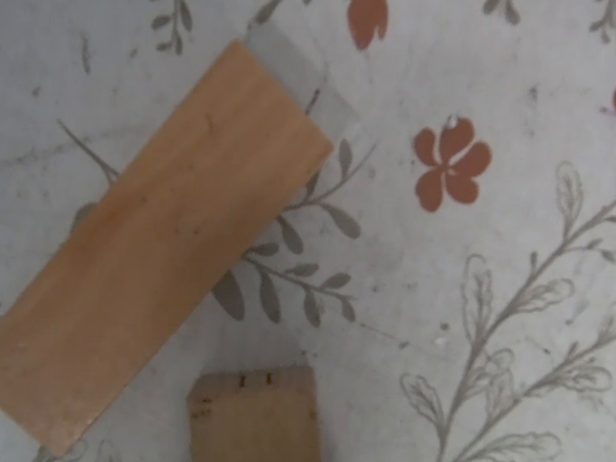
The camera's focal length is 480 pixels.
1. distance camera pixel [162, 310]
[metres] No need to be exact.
Around 0.09 m.
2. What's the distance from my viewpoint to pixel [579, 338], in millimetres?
About 102 mm.
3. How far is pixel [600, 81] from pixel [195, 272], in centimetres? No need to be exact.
Roughly 9 cm.
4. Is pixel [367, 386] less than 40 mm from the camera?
No.
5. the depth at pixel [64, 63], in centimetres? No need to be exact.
It's about 10 cm away.
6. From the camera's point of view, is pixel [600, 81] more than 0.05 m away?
Yes.
